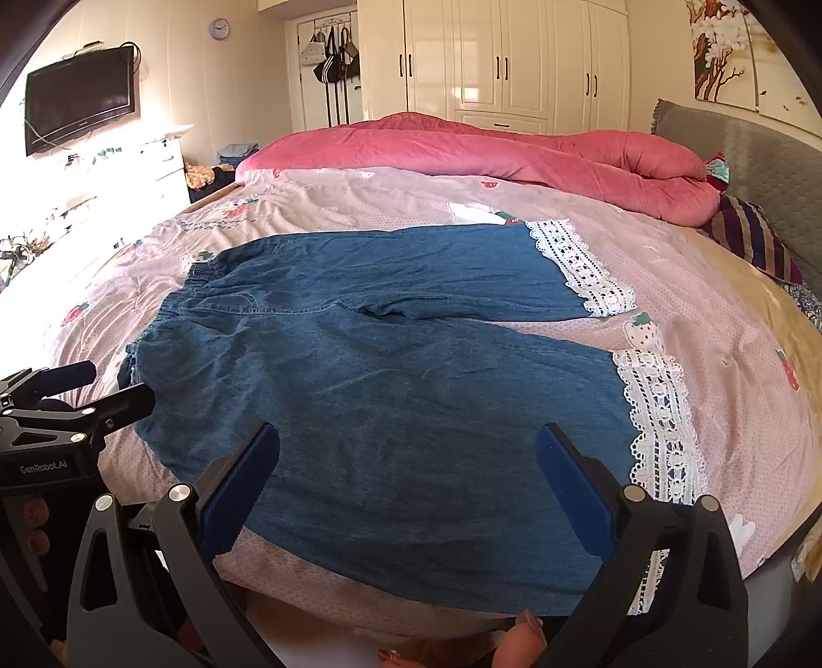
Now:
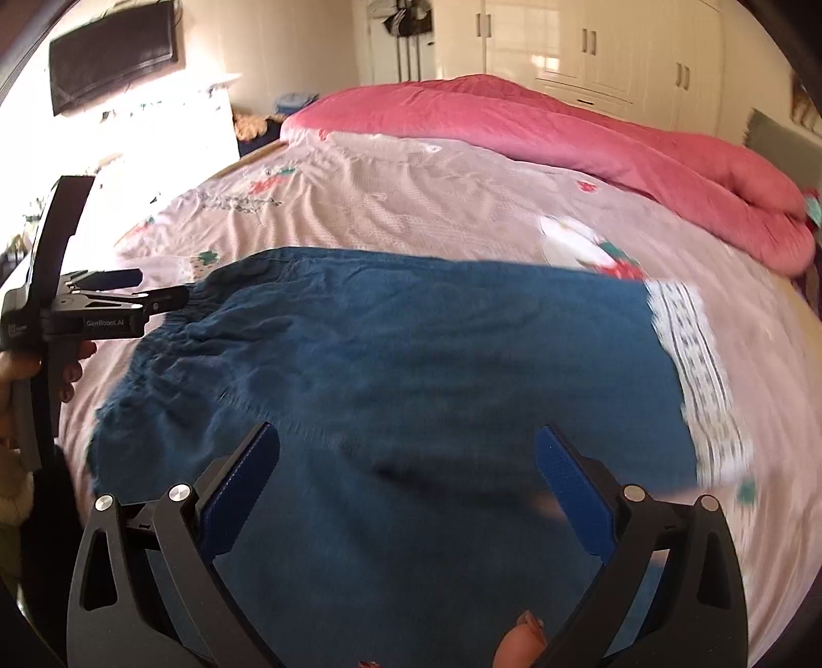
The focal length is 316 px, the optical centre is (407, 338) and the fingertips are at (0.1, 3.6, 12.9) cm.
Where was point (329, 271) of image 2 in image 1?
[308, 244]
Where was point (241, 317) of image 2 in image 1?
[250, 271]
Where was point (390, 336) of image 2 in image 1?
[357, 267]
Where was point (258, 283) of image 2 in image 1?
[257, 257]
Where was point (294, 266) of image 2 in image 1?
[281, 246]
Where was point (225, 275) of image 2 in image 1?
[230, 255]
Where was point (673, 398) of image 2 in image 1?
[557, 279]
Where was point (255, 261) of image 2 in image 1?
[251, 246]
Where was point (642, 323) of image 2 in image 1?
[527, 245]
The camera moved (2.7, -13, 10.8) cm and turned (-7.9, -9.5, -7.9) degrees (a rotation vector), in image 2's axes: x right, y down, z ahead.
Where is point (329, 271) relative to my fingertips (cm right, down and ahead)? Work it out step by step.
Match in image 1: (308, 244)
Lens distortion: too large to triangulate
Estimated depth ≈ 28.1 cm
Right of the camera ≈ -7.2 cm
Down from the camera ≈ -6.2 cm
Offset = (right, down, depth) − fingertips = (-7.2, -6.2, 28.1) − (0.1, 3.6, 12.9) = (-7.3, -9.8, 15.2) cm
Between the fingers? no
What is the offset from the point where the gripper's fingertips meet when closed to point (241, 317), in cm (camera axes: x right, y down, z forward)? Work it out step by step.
Match in image 1: (250, 271)
Lens distortion: too large to triangulate
Estimated depth ≈ 24.2 cm
Right of the camera ≈ -14.1 cm
Down from the camera ≈ -1.8 cm
Offset = (right, down, depth) − fingertips = (-14.1, -1.8, 24.2) − (0.1, 3.6, 12.9) = (-14.2, -5.4, 11.3) cm
Between the fingers? no
